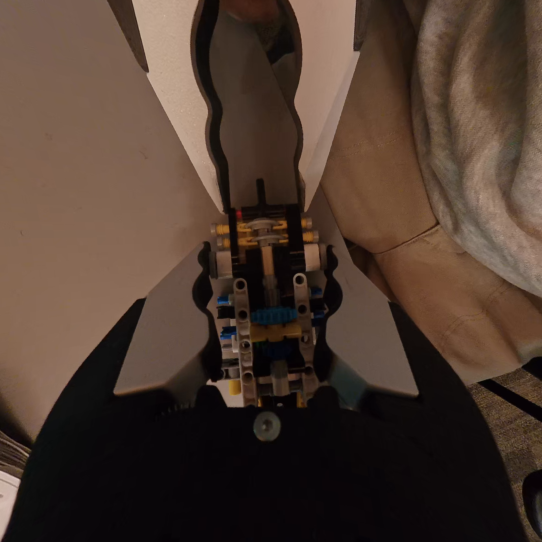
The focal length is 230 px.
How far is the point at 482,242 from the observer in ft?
0.510

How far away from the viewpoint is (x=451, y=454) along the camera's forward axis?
4.9 cm

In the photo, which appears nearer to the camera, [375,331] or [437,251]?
[375,331]

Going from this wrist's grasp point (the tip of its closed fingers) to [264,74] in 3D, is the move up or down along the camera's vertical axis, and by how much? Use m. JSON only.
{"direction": "up", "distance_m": 0.114}

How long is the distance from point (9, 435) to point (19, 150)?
199 millimetres

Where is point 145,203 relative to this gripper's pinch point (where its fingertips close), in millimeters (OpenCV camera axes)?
(-85, -31, 1)

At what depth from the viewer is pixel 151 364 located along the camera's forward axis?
67 mm

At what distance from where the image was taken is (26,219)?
15.1 centimetres

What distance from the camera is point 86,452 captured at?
49mm

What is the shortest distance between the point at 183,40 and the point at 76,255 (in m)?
0.144

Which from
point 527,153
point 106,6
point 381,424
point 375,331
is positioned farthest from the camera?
point 106,6

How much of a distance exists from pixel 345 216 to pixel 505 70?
0.112 metres

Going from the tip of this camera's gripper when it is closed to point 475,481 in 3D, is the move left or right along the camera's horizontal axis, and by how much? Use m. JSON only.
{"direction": "right", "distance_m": 0.041}

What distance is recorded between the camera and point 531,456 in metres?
1.009

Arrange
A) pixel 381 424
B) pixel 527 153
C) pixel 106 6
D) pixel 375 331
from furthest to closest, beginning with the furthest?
pixel 106 6 > pixel 527 153 > pixel 375 331 > pixel 381 424

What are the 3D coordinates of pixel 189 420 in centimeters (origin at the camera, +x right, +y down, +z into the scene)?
(-1.8, 3.3, 5.1)

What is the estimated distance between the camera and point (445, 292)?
0.196 m

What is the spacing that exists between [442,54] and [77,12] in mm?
220

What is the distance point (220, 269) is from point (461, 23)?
0.181 meters

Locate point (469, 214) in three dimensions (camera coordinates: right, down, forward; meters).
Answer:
(0.130, -0.037, 0.149)

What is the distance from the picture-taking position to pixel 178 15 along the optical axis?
0.253ft

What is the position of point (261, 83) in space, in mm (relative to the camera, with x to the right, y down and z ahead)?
(-6, -123, 149)

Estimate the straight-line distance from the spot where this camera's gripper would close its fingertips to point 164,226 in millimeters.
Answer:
75

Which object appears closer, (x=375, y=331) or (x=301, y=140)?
(x=375, y=331)

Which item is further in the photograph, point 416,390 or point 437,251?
point 437,251

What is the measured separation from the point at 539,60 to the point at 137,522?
0.569 ft

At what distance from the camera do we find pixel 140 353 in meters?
0.070
